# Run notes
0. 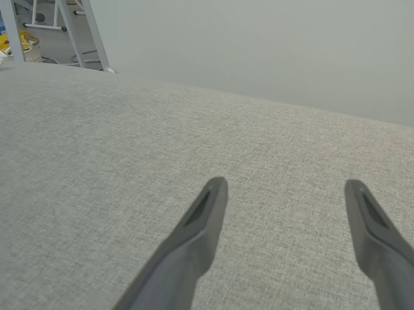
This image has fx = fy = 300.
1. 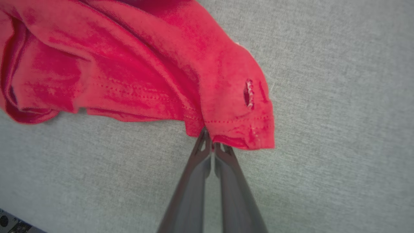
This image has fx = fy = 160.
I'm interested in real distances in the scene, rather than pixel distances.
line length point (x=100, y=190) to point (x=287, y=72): 0.162m
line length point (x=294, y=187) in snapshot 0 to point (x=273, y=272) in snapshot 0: 0.066m
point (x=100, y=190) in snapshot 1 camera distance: 0.118m
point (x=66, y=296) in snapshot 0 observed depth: 0.158m
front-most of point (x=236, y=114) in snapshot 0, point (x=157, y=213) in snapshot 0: point (x=157, y=213) in snapshot 0
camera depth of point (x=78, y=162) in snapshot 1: 0.119m
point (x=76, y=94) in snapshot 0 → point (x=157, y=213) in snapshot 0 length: 0.232m
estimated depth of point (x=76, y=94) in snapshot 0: 0.369m
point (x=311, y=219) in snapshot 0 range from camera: 0.172m
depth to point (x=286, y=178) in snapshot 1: 0.108m
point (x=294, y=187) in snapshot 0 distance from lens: 0.196m
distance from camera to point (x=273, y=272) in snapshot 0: 0.148m
